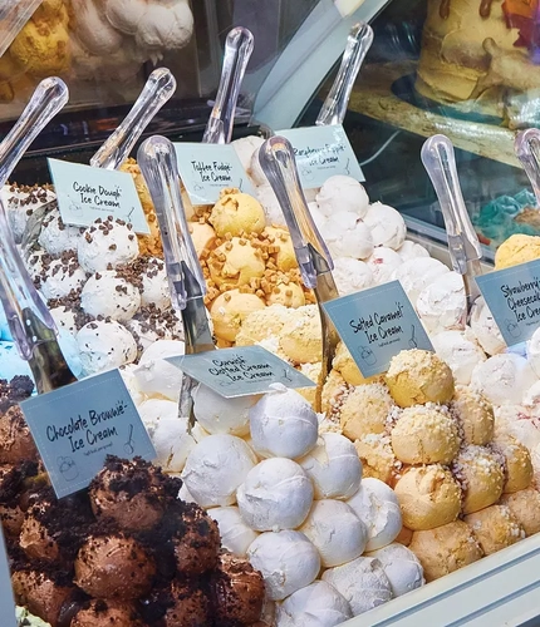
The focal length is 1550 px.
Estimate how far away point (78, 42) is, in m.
1.558
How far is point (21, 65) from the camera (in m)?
1.515
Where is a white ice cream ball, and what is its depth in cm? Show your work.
Position in the image: (217, 469)
Opposite edges: (197, 502), (239, 438)
Size in pixels = √((239 − 197)² + (502 − 438)²) = 77 px
Real size ≈ 5.3 cm
Distance = focal length × real size / size in pixels = 1550 × 5.3 / 77 = 106.7 cm
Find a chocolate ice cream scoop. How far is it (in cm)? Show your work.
Position in the image: (113, 567)
Opposite edges: (75, 561), (155, 573)
Size in pixels = √((155 − 75)² + (573 − 561)²) = 81 px
Real size ≈ 5.1 cm
Distance = focal length × real size / size in pixels = 1550 × 5.1 / 81 = 97.6 cm
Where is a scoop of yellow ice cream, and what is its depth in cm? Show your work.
Position in the image: (445, 549)
Opposite edges: (415, 554), (477, 543)
Size in pixels = √((477 − 415)² + (554 − 543)²) = 63 px
Real size ≈ 4.7 cm
Distance = focal length × real size / size in pixels = 1550 × 4.7 / 63 = 115.6 cm
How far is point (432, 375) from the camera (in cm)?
118.8
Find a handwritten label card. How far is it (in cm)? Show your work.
Position in the image: (240, 371)
Opposite edges: (167, 360), (315, 384)
Size in pixels = √((315 − 167)² + (384 − 360)²) = 150 px
Real size ≈ 11.1 cm
Distance = focal length × real size / size in pixels = 1550 × 11.1 / 150 = 114.7 cm
